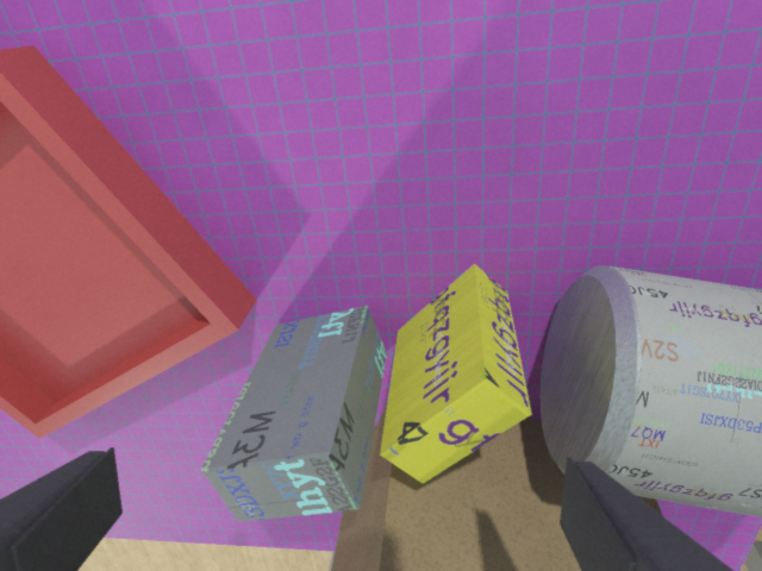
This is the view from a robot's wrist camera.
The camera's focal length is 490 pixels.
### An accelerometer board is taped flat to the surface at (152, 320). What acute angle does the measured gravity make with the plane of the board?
~90 deg

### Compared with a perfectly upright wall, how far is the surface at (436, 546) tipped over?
~0 deg

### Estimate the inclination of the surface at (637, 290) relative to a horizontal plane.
~83 deg

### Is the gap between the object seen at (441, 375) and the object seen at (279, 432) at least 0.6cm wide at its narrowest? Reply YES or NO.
YES

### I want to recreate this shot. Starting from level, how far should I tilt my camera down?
~59 deg

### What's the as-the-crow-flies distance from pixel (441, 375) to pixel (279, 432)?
~5.5cm

